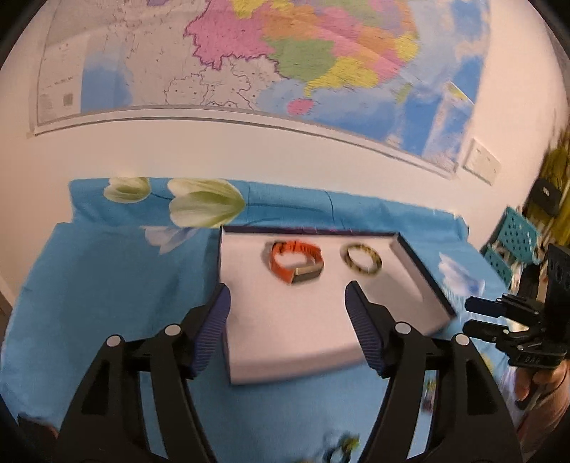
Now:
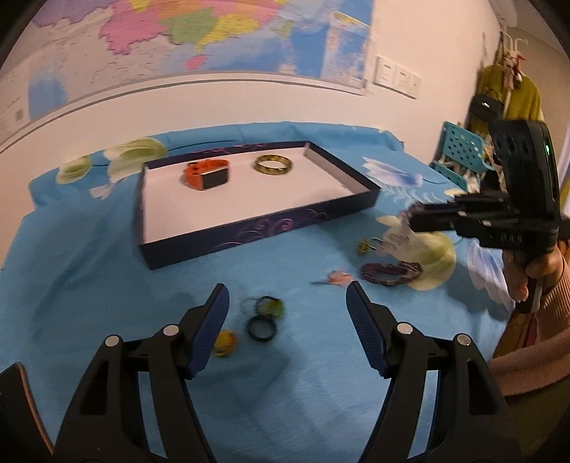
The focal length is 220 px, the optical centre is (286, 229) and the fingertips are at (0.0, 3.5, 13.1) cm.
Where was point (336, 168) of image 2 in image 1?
[420, 274]
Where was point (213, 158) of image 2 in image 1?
[302, 239]
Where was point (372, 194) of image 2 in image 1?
[450, 323]
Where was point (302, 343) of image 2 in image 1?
out of view
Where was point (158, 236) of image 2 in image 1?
[241, 350]
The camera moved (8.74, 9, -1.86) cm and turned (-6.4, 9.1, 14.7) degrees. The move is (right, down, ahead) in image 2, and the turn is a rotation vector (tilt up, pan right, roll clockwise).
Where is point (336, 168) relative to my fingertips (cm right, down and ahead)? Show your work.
Same point in image 1: (420, 274)
Lens distortion: too large to triangulate
Estimated depth: about 34.6 cm
Right of the camera: about 8.3 cm
Down from the camera: about -10.1 cm
Offset = (right, down, depth) - fingertips = (8.3, -10.1, 34.6) - (0.0, 3.5, 13.1) = (8.3, -13.6, 21.5) cm
Is that point where the fingertips would close? no
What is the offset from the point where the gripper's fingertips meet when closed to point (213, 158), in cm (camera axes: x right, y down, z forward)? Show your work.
Same point in image 1: (302, 239)
Lens distortion: too large to triangulate
Estimated depth: about 31.8 cm
Right of the camera: about -11.5 cm
Down from the camera: about -11.1 cm
Offset = (right, down, depth) - fingertips = (-11.5, -11.1, 31.8) - (0.0, 3.5, 13.1) = (-11.5, -14.6, 18.7) cm
Is that point where the fingertips would close? no
